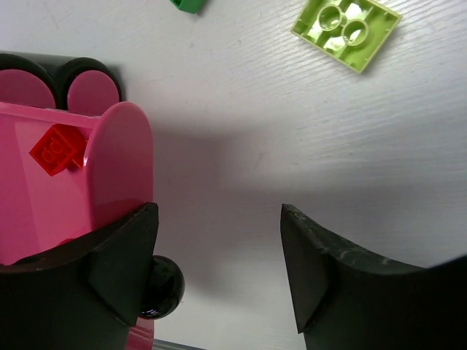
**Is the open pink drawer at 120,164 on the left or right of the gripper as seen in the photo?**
left

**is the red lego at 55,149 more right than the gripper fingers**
no

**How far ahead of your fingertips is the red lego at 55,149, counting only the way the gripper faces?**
0.8 cm

